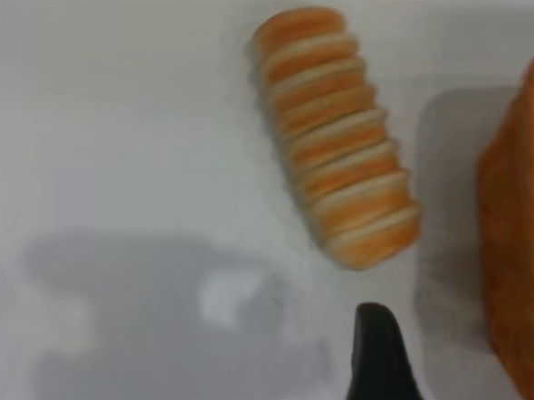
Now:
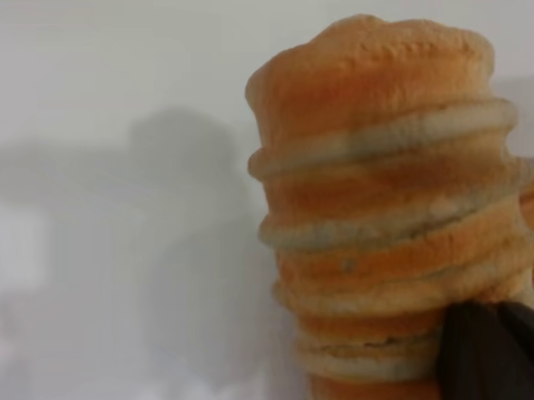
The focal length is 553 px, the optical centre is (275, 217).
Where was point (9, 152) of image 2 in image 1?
out of view
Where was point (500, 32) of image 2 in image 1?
out of view
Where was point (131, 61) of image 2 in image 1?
out of view
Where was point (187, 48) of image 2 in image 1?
out of view
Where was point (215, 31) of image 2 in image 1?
out of view
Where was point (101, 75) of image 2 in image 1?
out of view
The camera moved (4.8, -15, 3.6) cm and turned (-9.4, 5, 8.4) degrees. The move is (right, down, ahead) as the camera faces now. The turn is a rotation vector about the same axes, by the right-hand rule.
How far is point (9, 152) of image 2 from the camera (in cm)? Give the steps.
In image 1: out of view, so can't triangulate
Depth: about 24.3 cm
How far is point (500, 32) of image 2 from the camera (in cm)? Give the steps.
In image 1: out of view, so can't triangulate
Depth: about 32.0 cm
